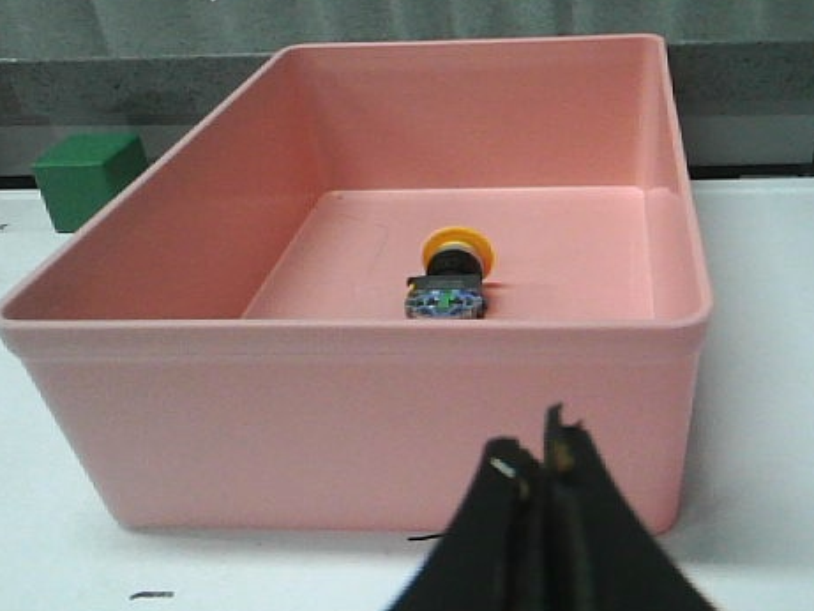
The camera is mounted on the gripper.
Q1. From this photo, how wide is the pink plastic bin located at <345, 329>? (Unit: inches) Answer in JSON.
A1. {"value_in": 9.4}

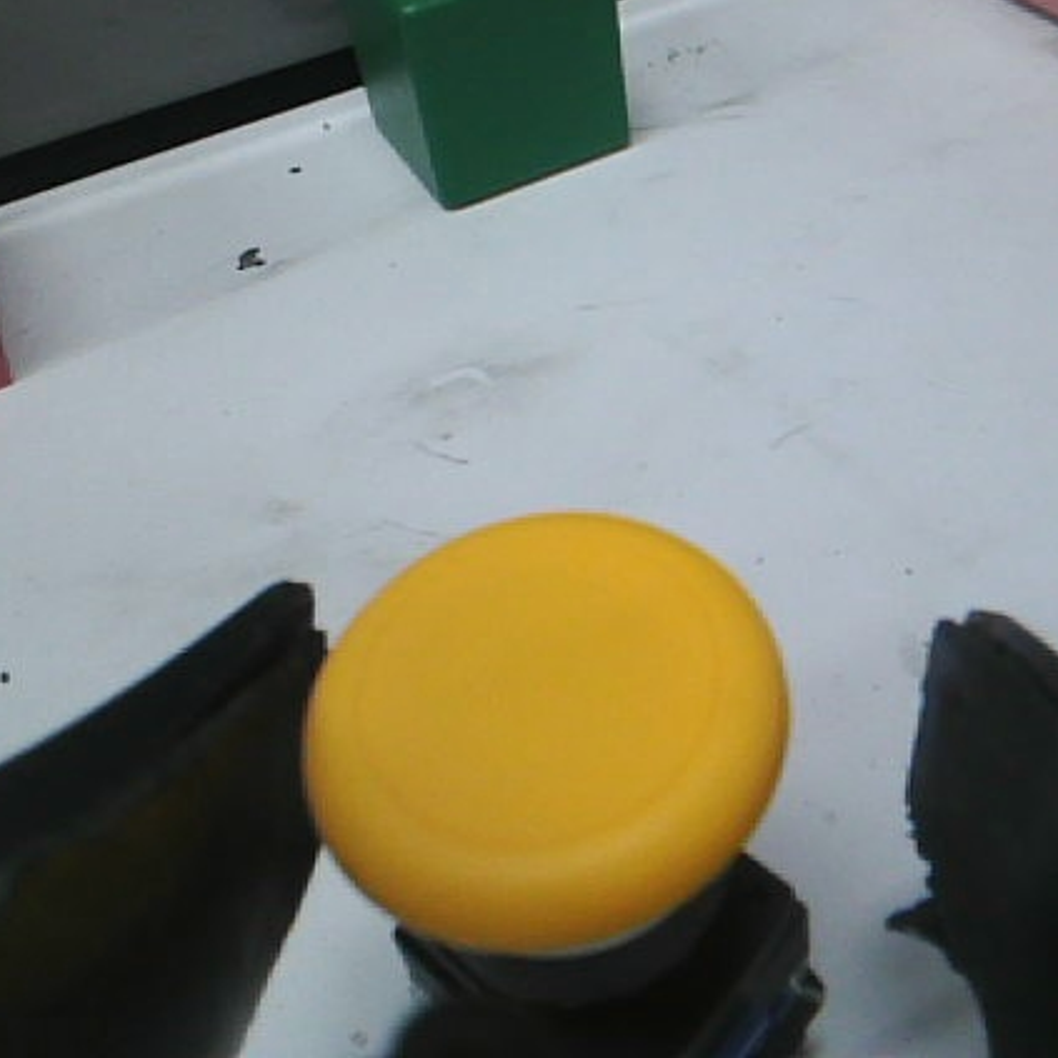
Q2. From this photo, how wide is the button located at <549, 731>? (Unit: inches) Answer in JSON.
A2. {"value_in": 1.4}

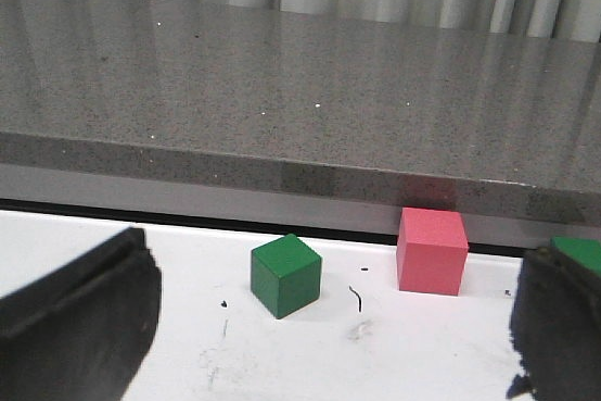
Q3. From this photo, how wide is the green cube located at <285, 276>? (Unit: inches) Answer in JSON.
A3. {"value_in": 3.0}

